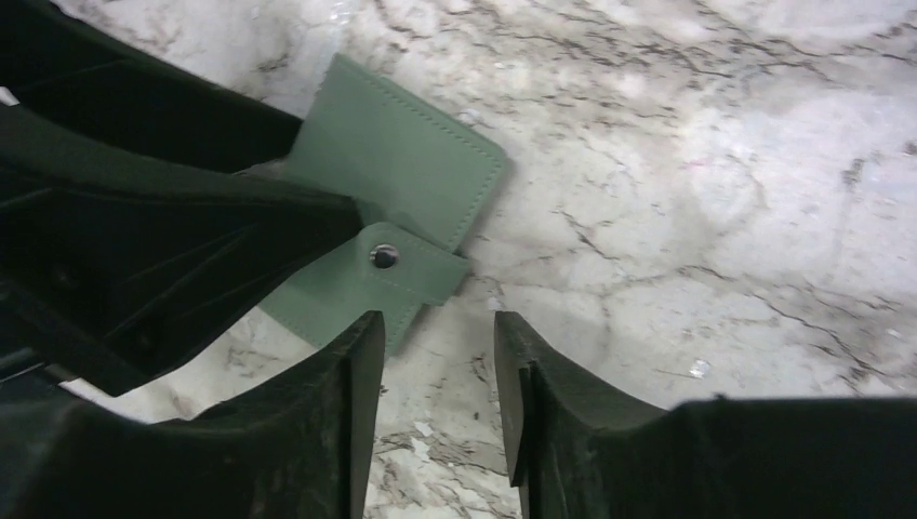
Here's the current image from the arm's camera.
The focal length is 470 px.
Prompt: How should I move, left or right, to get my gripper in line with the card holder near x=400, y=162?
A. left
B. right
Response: A

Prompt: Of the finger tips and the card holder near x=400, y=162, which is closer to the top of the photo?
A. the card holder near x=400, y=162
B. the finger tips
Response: A

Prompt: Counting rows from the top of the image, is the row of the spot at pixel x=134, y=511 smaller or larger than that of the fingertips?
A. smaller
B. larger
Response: B

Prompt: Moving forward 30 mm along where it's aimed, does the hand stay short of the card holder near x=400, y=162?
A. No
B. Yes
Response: B

